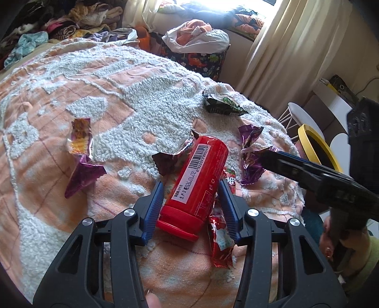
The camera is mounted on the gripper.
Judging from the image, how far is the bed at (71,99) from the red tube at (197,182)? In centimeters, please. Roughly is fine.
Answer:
around 19 centimetres
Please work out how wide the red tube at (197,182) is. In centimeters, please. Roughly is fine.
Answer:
around 3 centimetres
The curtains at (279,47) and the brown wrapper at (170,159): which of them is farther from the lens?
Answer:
the curtains
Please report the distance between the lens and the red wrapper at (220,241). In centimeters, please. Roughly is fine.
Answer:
around 9 centimetres
